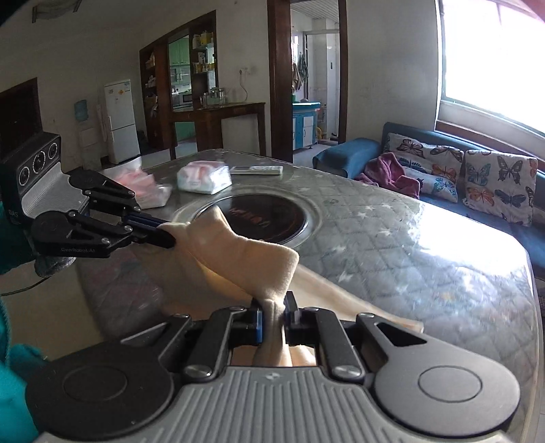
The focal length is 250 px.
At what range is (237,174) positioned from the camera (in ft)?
2.452

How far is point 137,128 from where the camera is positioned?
3904mm

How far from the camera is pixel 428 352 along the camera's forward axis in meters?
0.056

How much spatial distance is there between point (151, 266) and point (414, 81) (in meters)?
2.113

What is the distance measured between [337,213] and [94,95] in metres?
4.655

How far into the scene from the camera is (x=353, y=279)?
358 mm

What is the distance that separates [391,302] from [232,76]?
2923mm

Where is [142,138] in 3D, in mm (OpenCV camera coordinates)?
(-2446, -1824, 4064)

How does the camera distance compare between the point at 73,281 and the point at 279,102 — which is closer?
the point at 73,281

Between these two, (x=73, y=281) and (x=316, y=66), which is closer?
(x=73, y=281)

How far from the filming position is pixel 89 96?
2.938m

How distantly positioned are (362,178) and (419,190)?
36.5 centimetres

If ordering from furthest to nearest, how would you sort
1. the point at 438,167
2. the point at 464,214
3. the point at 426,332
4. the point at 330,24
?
the point at 330,24
the point at 438,167
the point at 464,214
the point at 426,332

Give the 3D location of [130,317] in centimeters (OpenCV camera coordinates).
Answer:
(-19.7, 11.3, 29.6)

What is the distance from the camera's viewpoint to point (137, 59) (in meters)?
3.286

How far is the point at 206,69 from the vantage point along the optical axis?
2.785m

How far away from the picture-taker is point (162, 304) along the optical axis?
322 millimetres

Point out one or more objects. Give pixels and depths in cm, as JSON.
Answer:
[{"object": "dark round hob", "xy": [262, 215], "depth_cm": 53.5}, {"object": "table", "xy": [426, 259], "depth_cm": 38.8}, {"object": "remote", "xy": [257, 169], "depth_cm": 73.3}]
